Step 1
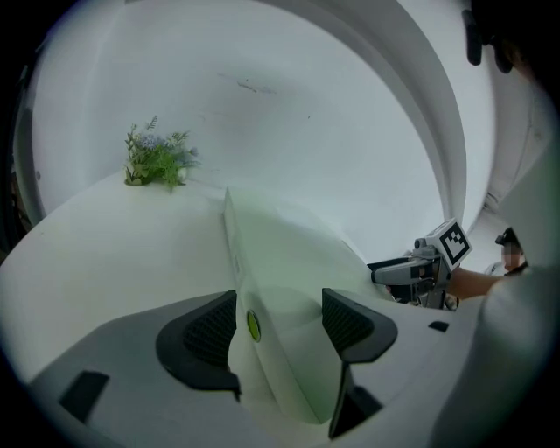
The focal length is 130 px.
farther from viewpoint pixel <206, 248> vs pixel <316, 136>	pixel <316, 136>
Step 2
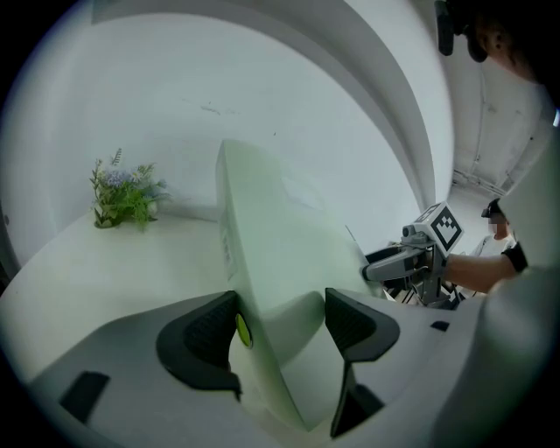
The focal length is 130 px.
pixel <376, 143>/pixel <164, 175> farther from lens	pixel <376, 143>
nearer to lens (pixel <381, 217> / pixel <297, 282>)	pixel <297, 282>
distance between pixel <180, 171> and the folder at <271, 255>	13.1 inches
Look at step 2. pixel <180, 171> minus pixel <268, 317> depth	7.4 inches
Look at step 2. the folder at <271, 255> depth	4.3 inches
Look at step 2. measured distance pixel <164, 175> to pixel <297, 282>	15.0 inches
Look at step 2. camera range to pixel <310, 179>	17.0 inches
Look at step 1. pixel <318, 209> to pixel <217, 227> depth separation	8.9 inches
